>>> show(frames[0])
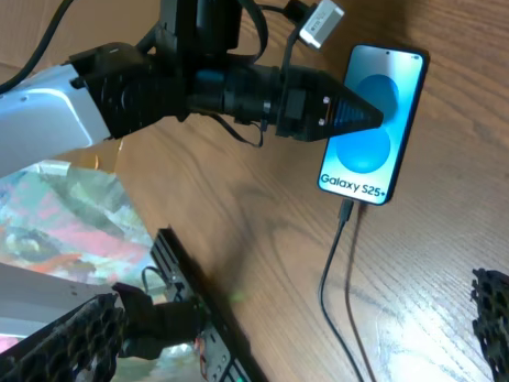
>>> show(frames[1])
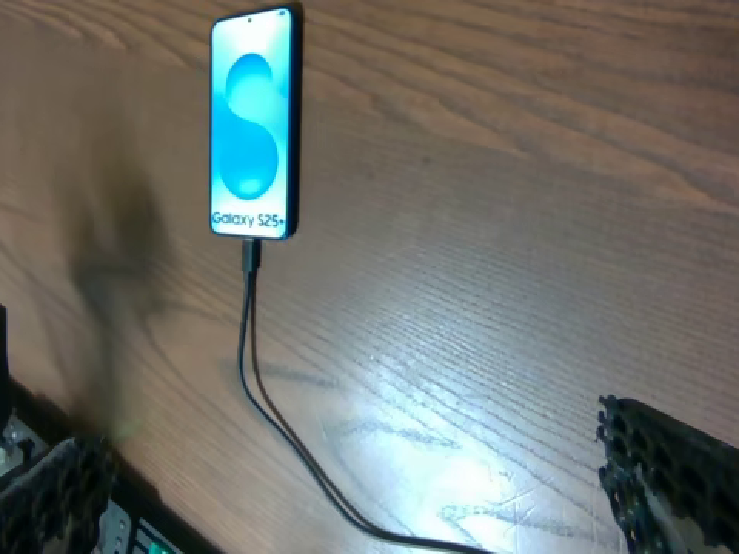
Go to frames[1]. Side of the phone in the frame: left.
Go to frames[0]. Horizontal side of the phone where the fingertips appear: left
